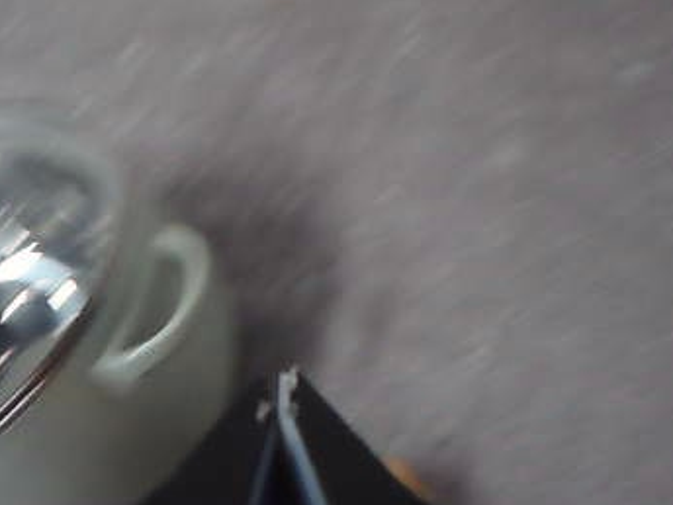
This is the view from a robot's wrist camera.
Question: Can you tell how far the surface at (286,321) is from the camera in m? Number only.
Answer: 0.493

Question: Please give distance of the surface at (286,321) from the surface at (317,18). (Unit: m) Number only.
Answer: 0.280

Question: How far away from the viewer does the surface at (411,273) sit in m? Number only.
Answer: 0.485

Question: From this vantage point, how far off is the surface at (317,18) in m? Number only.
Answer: 0.668

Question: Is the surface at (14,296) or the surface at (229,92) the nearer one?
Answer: surface at (14,296)

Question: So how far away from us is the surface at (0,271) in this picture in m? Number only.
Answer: 0.498

